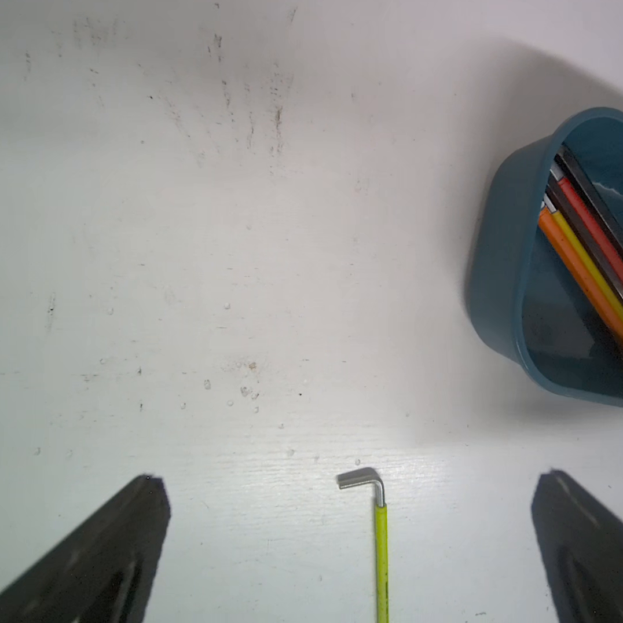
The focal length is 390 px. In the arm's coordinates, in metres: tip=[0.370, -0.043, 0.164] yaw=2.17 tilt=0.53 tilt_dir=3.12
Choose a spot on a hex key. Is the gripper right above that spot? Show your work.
Hex key: pixel (381, 554)
Spot straight below the gripper: (272, 345)
Offset right in the image ≈ 0.073 m
Offset up in the image ≈ -0.144 m
Image right, in the arm's axes = (cos(yaw), sin(yaw)) = (cos(2.17), sin(2.17)) = (-0.564, 0.826)
Image up, in the arm's axes = (-sin(yaw), cos(yaw)) = (-0.826, -0.564)
Move = offset right × image right + offset up × image up = 0.073 × (-0.564, 0.826) + (-0.144) × (-0.826, -0.564) = (0.078, 0.142) m
New position = tip + move = (0.370, -0.043) + (0.078, 0.142) = (0.448, 0.099) m
Length of the move = √(0.078² + 0.142²) = 0.162 m
Lined up (within 0.02 m)? 0.162 ≥ 0.02, so no
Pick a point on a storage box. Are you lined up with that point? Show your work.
Storage box: pixel (502, 264)
Spot straight below the gripper: (272, 345)
Offset right in the image ≈ 0.136 m
Offset up in the image ≈ 0.046 m
Image right, in the arm's axes = (cos(yaw), sin(yaw)) = (cos(2.17), sin(2.17)) = (-0.564, 0.826)
Image up, in the arm's axes = (-sin(yaw), cos(yaw)) = (-0.826, -0.564)
Move = offset right × image right + offset up × image up = 0.136 × (-0.564, 0.826) + 0.046 × (-0.826, -0.564) = (-0.115, 0.086) m
New position = tip + move = (0.370, -0.043) + (-0.115, 0.086) = (0.255, 0.043) m
Length of the move = √((-0.115)² + 0.086²) = 0.144 m
Lined up (within 0.02 m)? 0.144 ≥ 0.02, so no
